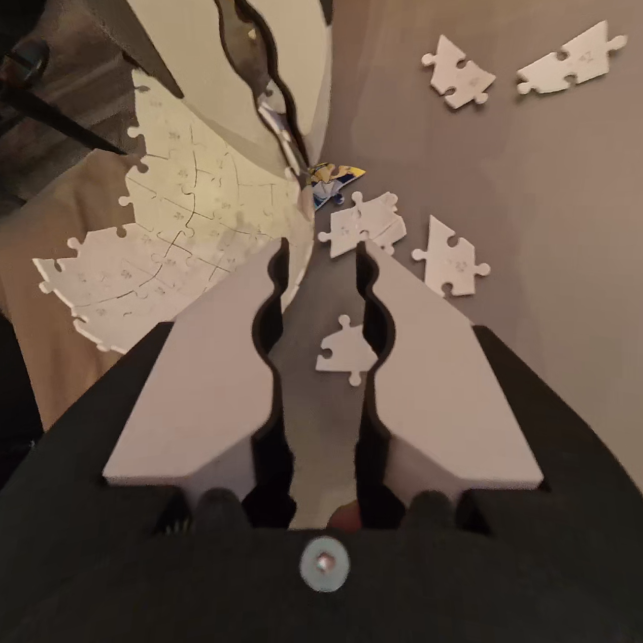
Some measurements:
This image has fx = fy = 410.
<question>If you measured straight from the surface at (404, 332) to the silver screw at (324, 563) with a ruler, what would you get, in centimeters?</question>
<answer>approximately 5.0 cm</answer>
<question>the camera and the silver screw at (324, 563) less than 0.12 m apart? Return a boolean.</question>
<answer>true</answer>
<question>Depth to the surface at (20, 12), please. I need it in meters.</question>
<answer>approximately 0.217 m</answer>
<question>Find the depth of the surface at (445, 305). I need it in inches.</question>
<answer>approximately 4.0 in</answer>
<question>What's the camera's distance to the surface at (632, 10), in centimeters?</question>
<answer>approximately 17.4 cm</answer>
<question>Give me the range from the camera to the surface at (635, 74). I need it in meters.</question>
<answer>approximately 0.171 m</answer>
